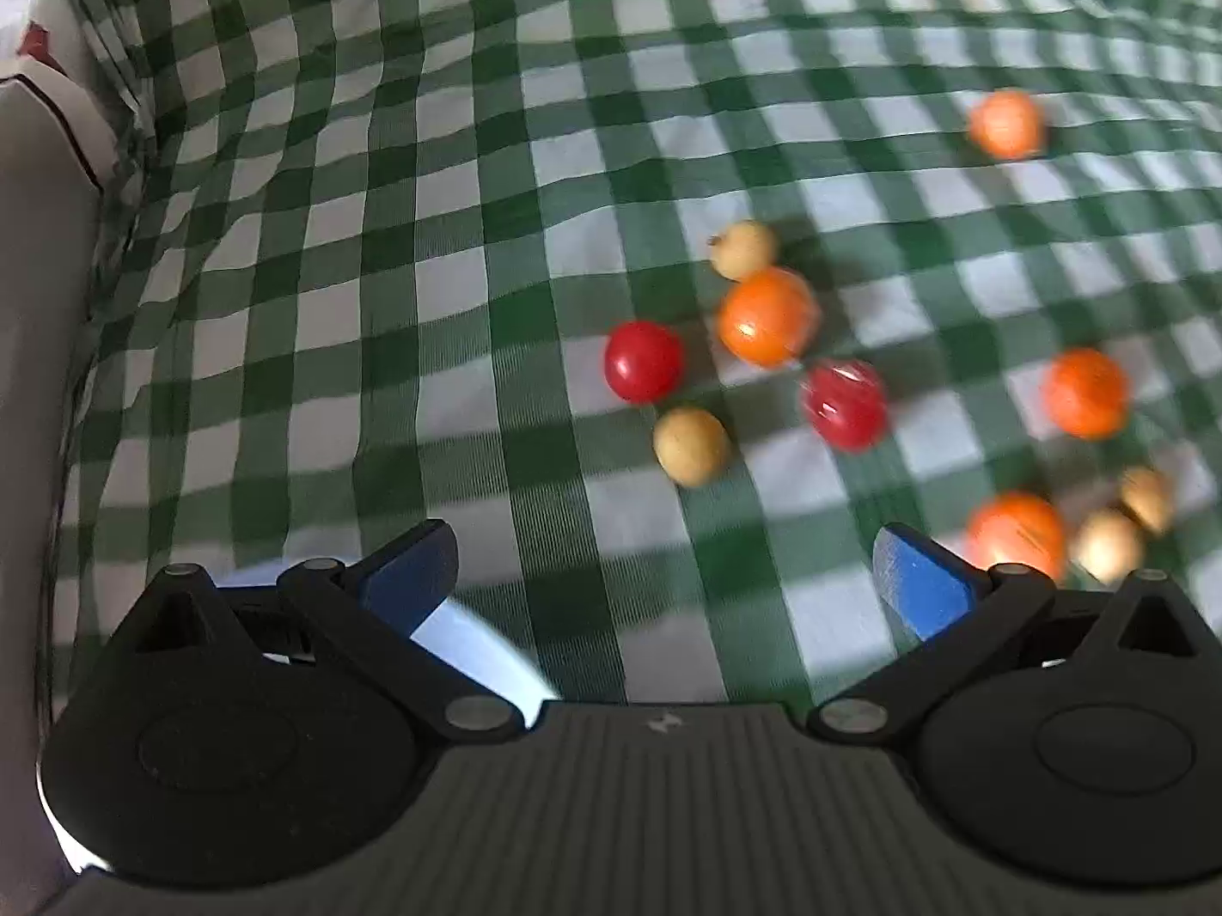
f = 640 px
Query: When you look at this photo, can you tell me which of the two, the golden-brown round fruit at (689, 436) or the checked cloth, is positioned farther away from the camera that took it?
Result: checked cloth
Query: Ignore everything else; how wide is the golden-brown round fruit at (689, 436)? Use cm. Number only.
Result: 2.5
